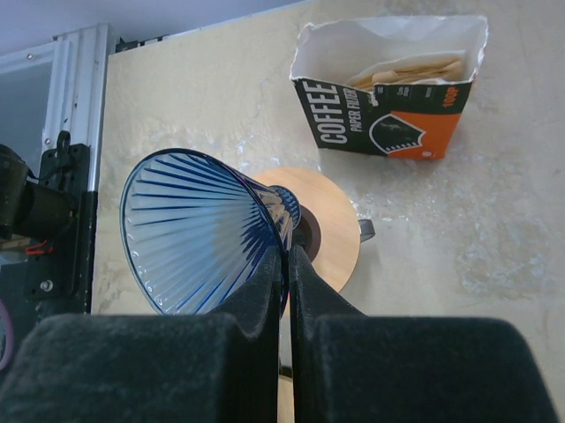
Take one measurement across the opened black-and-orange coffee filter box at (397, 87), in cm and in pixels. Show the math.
Physical span ≈ 12.9 cm
Edges: (295, 87), (470, 87)
Apparent span = 470 - 295 = 175 px
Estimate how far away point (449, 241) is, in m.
0.336
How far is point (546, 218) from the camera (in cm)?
32.2
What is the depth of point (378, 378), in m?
0.030
